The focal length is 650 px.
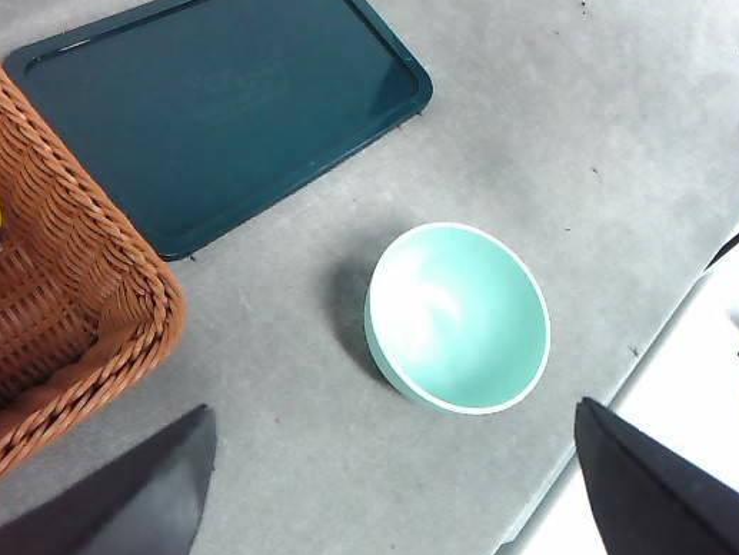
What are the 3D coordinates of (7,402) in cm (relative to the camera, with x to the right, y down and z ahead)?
(-17.8, 6.1, 33.1)

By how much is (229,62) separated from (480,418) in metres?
0.302

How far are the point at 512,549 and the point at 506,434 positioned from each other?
0.070m

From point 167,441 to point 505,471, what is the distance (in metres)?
0.351

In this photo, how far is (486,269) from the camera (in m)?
0.433

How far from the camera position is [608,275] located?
1.684 feet

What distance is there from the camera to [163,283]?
1.067 feet

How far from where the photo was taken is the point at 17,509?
0.326 metres

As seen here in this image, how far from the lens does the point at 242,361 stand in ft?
1.275

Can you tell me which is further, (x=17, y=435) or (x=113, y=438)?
(x=113, y=438)

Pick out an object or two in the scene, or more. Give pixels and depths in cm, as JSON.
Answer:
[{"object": "dark tray", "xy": [223, 92], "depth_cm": 45.1}]

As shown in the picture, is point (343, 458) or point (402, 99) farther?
point (402, 99)

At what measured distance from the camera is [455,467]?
411 millimetres

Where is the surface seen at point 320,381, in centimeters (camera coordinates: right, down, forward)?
(-3.0, 6.4, 40.1)

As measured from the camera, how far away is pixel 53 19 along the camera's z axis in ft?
1.403

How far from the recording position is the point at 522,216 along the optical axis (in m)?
0.506

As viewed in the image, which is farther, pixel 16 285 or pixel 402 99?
pixel 402 99

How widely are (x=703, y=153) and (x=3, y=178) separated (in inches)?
22.89
